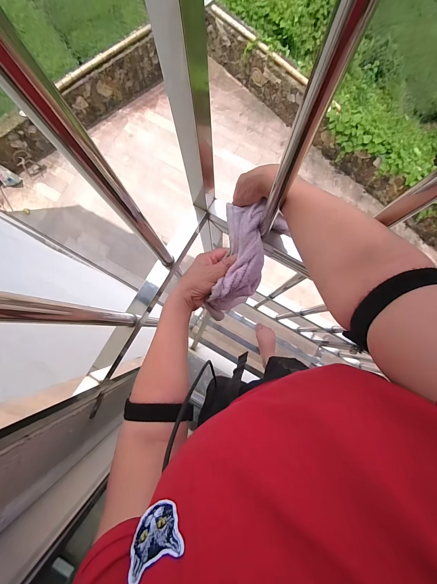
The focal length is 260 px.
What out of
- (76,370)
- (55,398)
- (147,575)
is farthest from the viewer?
(76,370)

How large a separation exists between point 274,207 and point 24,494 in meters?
0.490

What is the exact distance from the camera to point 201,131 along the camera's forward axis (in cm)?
28.7

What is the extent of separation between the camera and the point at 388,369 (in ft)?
0.641

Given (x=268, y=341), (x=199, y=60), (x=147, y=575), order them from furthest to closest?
(x=268, y=341)
(x=199, y=60)
(x=147, y=575)

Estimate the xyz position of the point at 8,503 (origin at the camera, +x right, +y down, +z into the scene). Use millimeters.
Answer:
(-247, 249, 305)

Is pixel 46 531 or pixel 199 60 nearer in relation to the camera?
pixel 199 60

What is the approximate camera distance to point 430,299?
180 mm

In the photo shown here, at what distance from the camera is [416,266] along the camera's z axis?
20.2 cm

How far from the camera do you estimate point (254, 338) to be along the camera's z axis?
1329 millimetres

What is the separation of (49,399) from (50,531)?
0.151 meters

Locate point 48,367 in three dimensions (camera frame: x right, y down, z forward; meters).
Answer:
(-0.309, 0.137, 0.472)

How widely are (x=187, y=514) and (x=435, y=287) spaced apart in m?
0.237

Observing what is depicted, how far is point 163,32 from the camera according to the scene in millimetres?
194

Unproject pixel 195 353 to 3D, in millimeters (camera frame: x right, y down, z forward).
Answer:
(-146, 393, 1666)

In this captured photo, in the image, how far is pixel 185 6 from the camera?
0.176m

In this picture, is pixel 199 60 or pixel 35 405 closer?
pixel 199 60

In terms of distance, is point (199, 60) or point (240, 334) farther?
point (240, 334)

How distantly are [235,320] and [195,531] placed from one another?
1228 millimetres

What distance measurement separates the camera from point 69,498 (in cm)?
35.8

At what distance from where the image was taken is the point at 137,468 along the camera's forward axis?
0.911ft

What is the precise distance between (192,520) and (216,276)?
0.981 feet

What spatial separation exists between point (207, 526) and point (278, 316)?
112.8 cm
